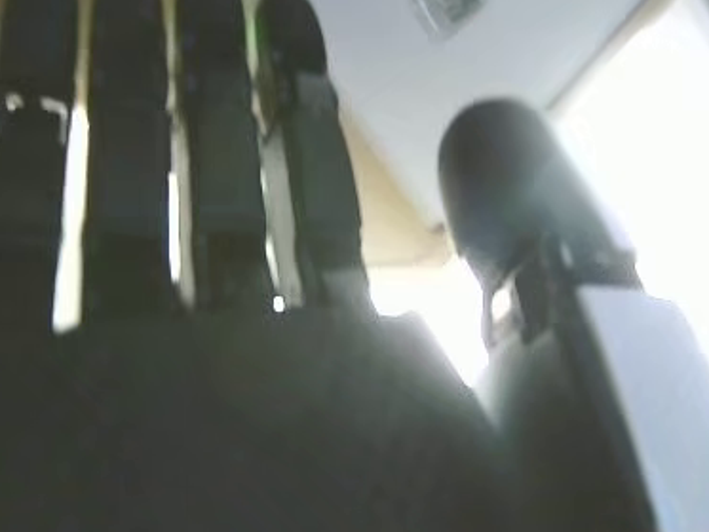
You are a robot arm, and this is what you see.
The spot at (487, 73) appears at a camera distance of 9 in.
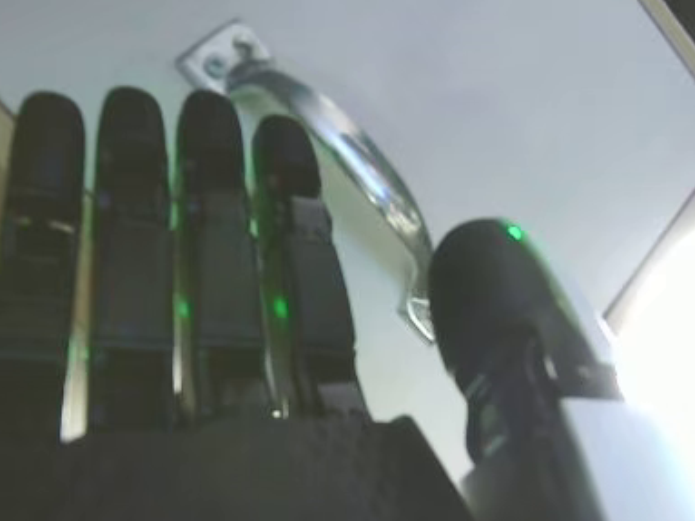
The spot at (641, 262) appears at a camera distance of 11 in.
